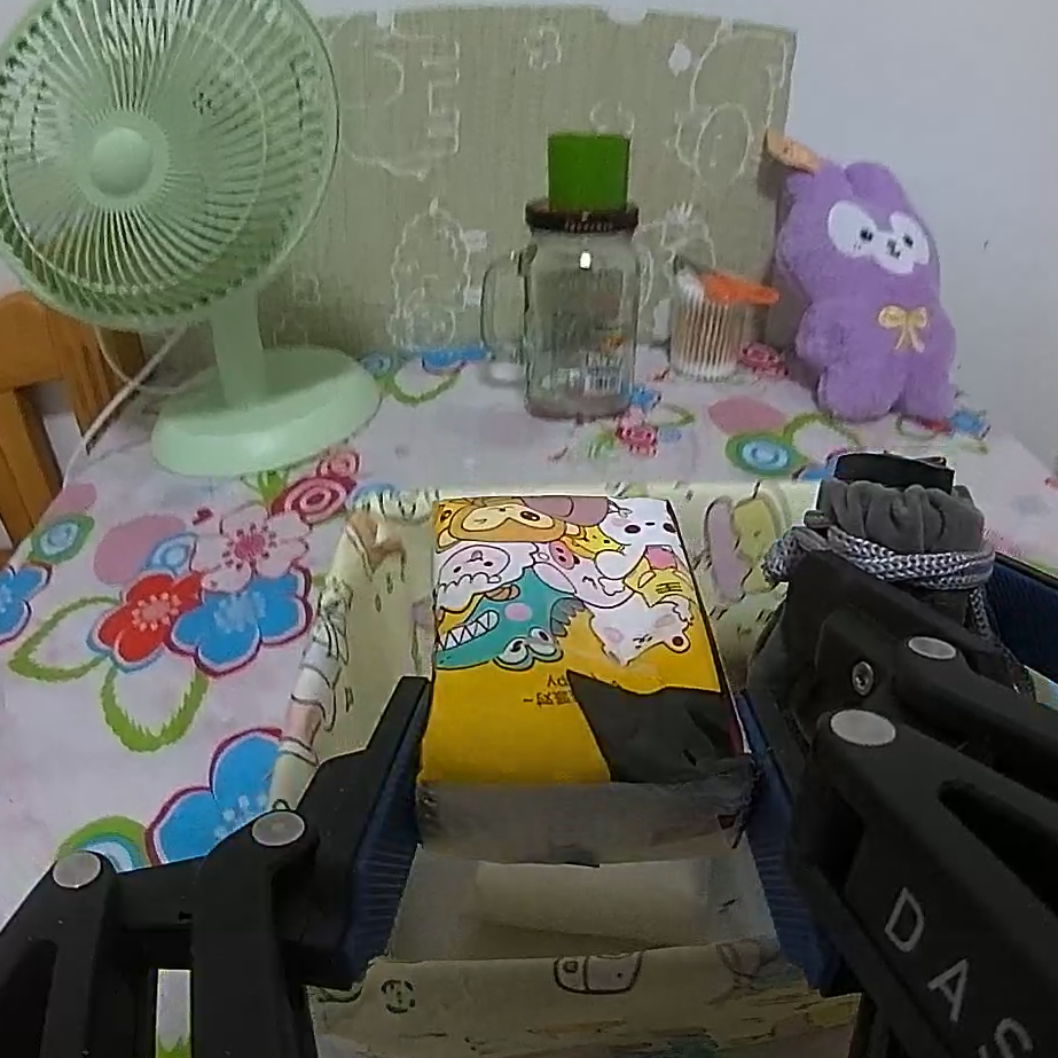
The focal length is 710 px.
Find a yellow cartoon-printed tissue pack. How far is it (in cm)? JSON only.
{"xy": [581, 728], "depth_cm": 9.2}
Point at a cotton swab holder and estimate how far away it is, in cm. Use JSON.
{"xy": [715, 304], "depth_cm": 49.0}
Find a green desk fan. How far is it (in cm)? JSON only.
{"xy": [155, 118], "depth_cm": 25.0}
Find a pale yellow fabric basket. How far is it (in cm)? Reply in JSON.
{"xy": [728, 993], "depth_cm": 10.3}
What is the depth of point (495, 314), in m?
0.56
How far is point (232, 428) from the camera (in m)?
0.42
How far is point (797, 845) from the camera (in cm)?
6.5
